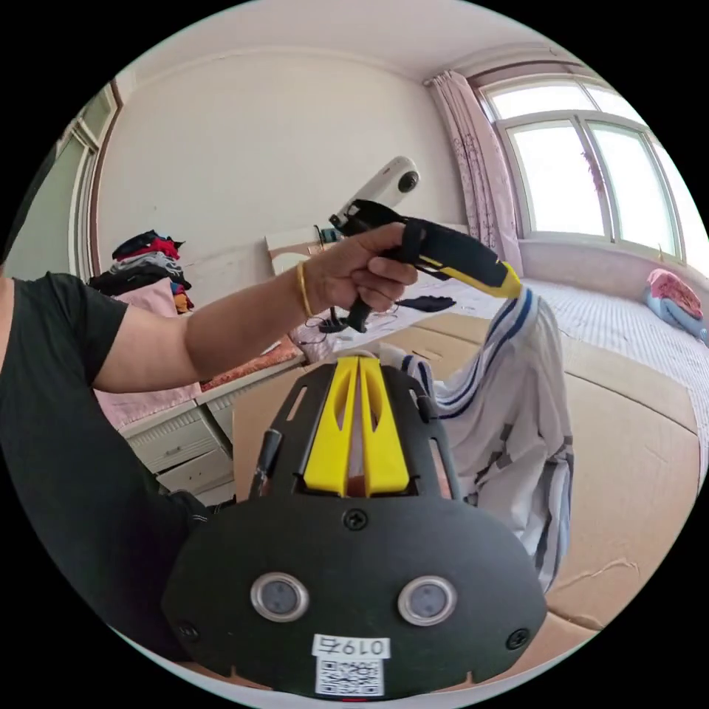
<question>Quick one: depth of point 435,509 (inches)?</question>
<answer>Roughly 1.8 inches</answer>
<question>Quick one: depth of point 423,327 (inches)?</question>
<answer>Roughly 30.4 inches</answer>
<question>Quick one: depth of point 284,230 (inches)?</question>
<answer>Roughly 43.5 inches</answer>
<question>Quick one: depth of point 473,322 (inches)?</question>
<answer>Roughly 28.1 inches</answer>
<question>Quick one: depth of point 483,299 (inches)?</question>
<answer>Roughly 41.9 inches</answer>
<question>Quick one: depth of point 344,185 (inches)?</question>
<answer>Roughly 45.9 inches</answer>
